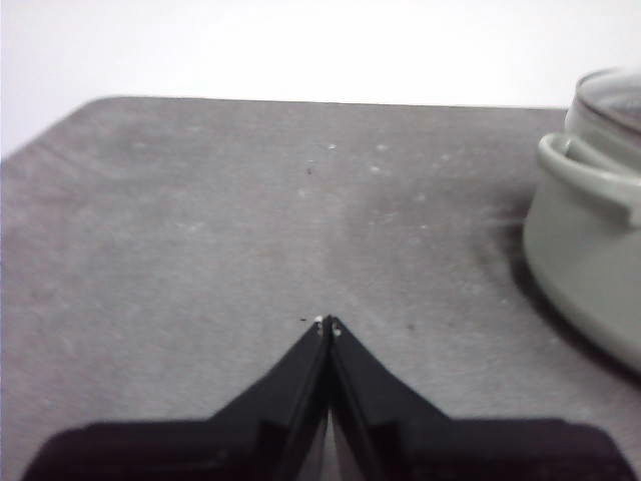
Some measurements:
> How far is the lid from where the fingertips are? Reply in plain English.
About 31.6cm.
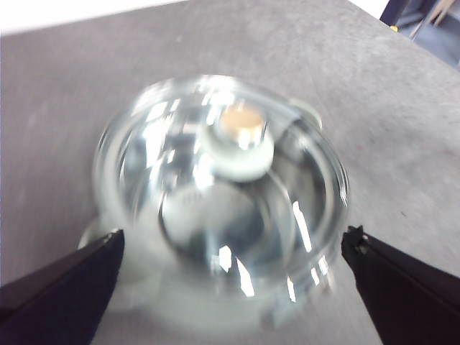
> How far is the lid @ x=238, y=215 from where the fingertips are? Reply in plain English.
About 29.3cm.
